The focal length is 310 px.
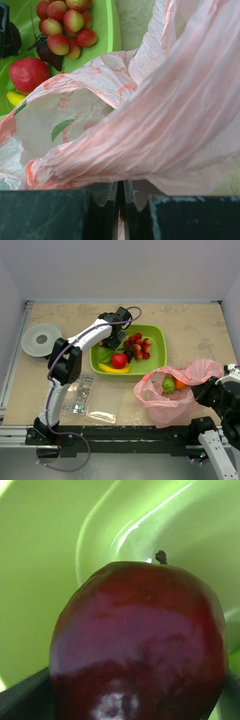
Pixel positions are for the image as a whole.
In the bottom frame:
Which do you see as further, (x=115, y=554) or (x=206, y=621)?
(x=115, y=554)

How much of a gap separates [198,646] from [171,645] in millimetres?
10

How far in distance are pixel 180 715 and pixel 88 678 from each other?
1.31 inches

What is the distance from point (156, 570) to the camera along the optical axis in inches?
4.37

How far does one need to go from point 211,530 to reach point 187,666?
78mm

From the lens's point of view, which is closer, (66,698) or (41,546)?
(66,698)

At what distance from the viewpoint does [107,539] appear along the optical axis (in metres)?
0.173

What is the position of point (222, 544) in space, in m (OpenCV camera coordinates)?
(0.051, -0.027, 0.148)

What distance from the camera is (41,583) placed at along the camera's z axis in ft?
0.515

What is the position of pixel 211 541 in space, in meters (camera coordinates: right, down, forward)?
(0.046, -0.029, 0.150)

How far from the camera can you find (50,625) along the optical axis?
0.164m

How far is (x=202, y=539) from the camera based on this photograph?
0.153 metres

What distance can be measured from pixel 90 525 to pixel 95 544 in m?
0.013

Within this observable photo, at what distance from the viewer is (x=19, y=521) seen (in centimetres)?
12.3

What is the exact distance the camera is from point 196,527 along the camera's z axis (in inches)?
5.98

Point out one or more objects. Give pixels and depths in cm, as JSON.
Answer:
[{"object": "glossy dark maroon fruit", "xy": [134, 632], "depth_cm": 9.8}]

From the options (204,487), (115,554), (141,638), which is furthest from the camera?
(115,554)

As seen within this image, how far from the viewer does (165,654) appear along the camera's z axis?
9.8 centimetres
